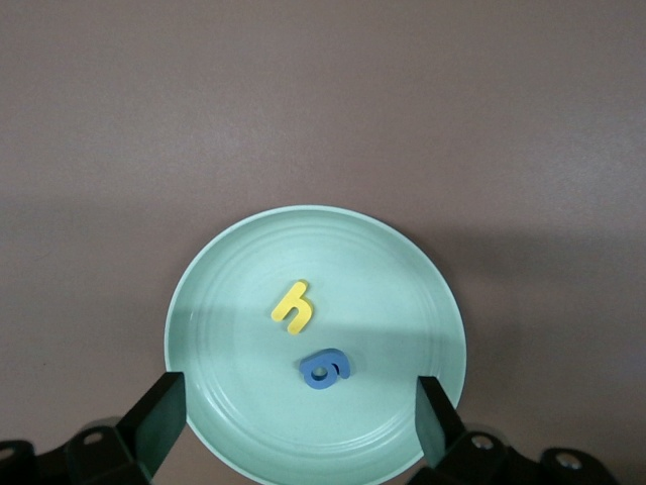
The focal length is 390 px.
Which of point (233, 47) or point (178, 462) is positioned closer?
point (233, 47)

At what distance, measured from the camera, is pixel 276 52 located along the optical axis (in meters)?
0.261

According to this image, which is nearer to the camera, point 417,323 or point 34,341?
point 417,323

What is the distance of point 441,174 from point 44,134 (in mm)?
283

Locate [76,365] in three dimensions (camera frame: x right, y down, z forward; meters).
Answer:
(-0.194, 0.092, 0.300)

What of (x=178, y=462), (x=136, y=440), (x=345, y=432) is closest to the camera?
(x=136, y=440)

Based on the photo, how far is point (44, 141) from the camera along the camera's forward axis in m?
0.281

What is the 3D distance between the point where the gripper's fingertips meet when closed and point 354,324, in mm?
115

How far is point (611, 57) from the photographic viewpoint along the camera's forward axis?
9.68 inches

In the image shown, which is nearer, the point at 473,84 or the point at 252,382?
the point at 473,84

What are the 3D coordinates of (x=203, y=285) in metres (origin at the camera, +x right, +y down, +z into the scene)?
(-0.085, 0.027, 0.270)

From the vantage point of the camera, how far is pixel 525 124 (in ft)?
0.835

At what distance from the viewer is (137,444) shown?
114mm

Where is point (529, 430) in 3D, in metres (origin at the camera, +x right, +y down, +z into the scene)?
(0.146, 0.132, 0.279)

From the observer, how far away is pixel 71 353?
0.300 metres

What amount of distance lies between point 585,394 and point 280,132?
28.1cm

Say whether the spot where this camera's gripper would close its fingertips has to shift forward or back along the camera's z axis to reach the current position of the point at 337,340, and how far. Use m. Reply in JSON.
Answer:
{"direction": "forward", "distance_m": 0.113}

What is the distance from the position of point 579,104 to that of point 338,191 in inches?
6.51

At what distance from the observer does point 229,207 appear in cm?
27.7

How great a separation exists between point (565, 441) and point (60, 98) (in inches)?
17.17

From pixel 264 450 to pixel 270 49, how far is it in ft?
0.926

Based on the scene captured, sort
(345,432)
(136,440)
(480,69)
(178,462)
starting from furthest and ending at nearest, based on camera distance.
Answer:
(178,462)
(345,432)
(480,69)
(136,440)

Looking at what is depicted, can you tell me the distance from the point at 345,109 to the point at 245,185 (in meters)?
0.086

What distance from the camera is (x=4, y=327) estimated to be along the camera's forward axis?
0.301 meters

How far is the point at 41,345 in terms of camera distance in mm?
301

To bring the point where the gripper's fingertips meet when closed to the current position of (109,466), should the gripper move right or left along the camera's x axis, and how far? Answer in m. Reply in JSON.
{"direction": "left", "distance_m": 0.040}

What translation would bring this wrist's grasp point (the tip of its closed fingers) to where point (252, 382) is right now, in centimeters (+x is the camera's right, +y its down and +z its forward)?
(-4.4, 3.7, 12.3)
